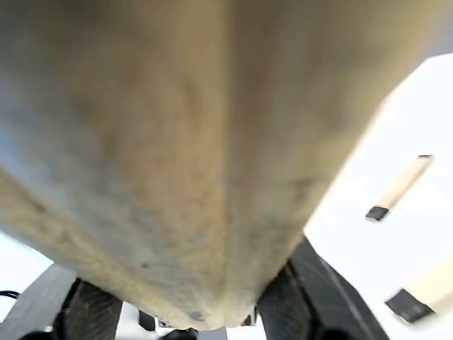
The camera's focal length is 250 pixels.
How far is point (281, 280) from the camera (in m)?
0.06
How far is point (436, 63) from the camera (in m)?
0.55
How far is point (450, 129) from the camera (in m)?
0.40
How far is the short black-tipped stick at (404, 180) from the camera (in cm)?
40.2
